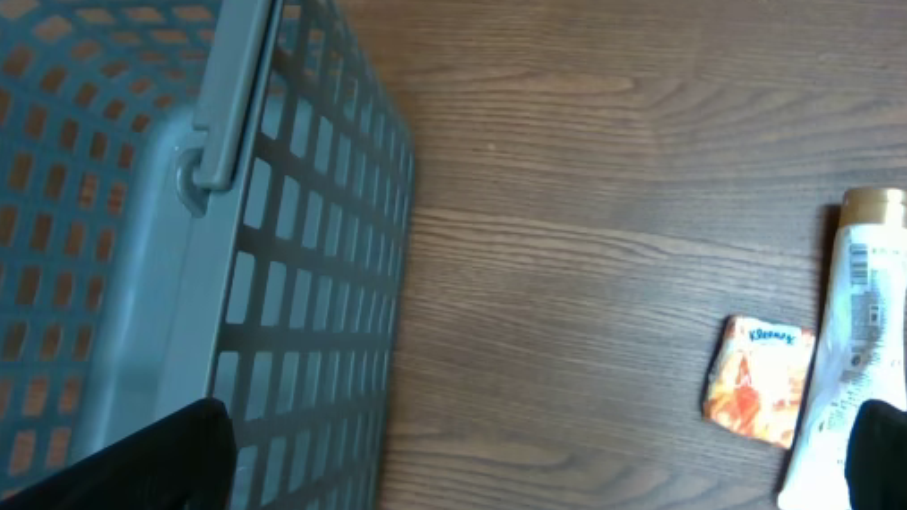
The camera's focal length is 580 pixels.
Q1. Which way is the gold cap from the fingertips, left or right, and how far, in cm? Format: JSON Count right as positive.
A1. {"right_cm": 21.8}

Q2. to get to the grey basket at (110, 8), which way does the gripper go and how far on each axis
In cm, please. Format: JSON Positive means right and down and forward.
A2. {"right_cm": -27.4, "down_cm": -3.6, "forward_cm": 32.5}

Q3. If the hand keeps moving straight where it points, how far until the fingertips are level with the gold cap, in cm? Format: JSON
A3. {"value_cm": 25.7}

